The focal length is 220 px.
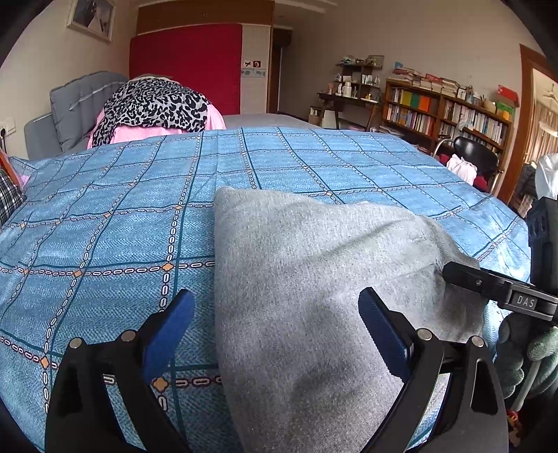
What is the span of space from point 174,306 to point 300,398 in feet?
0.274

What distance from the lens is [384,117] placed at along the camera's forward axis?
87.86 inches

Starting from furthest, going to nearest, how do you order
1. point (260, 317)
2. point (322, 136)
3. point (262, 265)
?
1. point (322, 136)
2. point (262, 265)
3. point (260, 317)

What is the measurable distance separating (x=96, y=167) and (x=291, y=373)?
67.0 centimetres

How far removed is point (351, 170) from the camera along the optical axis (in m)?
0.499

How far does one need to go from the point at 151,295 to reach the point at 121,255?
84 mm

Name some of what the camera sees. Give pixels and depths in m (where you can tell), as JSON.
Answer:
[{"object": "black chair", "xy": [474, 157]}, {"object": "blue patterned bedspread", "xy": [122, 209], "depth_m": 0.290}, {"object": "grey headboard", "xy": [77, 101]}, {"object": "grey pants", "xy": [313, 279], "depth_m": 0.139}]

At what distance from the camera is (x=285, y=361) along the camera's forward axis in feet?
0.359

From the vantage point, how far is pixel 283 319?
12.6 cm

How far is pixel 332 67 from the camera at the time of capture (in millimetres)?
2917

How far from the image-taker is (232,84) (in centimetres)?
284.3

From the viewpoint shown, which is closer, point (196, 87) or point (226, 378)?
point (226, 378)

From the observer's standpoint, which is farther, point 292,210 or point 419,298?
point 292,210

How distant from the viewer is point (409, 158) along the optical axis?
64.8cm

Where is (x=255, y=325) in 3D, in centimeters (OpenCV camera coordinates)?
(-1.3, 6.0, 12.5)

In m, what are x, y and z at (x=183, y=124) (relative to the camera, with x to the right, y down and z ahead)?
(-0.448, -0.511, 0.877)

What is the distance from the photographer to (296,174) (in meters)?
0.446

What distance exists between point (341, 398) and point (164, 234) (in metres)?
0.262
